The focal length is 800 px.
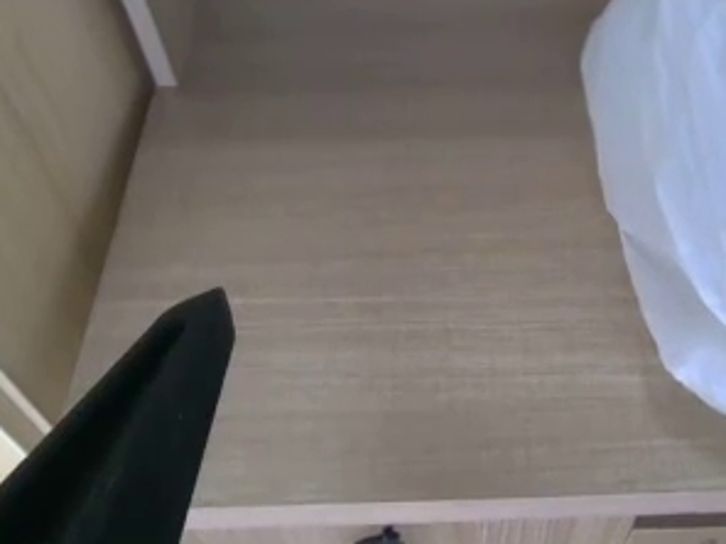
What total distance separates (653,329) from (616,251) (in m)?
0.07

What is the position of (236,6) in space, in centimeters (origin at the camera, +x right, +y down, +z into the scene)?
(-9.5, -20.0, 64.9)

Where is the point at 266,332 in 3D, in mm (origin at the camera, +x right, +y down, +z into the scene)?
(-54, 34, 456)

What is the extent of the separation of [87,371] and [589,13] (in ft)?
1.44

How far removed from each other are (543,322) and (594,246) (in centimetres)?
6.6

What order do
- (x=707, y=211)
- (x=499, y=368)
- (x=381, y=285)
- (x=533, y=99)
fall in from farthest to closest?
1. (x=533, y=99)
2. (x=381, y=285)
3. (x=499, y=368)
4. (x=707, y=211)

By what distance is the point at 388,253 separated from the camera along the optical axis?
1.591 ft

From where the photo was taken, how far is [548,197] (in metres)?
0.51

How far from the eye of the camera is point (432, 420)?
16.24 inches

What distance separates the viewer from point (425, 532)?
17.39 inches

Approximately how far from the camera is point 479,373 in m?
0.43

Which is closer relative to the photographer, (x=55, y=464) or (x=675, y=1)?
(x=55, y=464)

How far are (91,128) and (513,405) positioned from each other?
31.6 cm

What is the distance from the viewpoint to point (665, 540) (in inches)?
18.82

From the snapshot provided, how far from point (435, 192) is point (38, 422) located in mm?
270

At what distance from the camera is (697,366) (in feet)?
1.25

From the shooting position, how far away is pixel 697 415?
15.83 inches

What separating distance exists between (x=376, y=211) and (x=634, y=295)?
164 millimetres

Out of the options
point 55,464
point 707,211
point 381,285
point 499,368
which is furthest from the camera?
point 381,285

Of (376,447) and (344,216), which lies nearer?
(376,447)

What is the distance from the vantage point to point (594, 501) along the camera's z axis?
384mm

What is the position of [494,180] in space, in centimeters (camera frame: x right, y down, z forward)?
(8.2, -5.7, 51.8)

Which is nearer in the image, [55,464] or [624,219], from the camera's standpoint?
[55,464]
